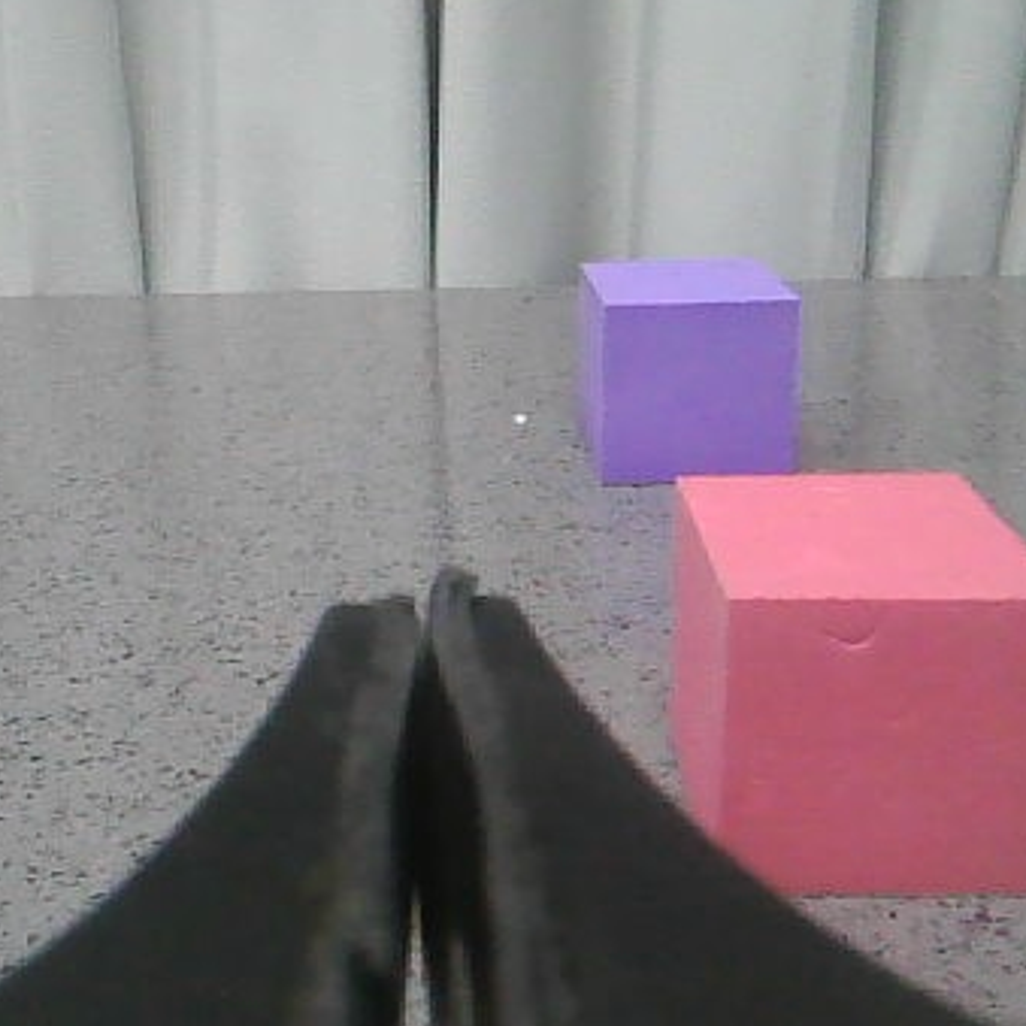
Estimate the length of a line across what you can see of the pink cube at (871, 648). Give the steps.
Actual size ≈ 8.2 cm
Endpoints: (867, 891), (874, 476)
Apparent size = √((874 − 867)² + (891 − 476)²) = 415 px
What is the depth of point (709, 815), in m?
0.28
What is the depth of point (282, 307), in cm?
71.1
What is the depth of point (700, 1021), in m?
0.06
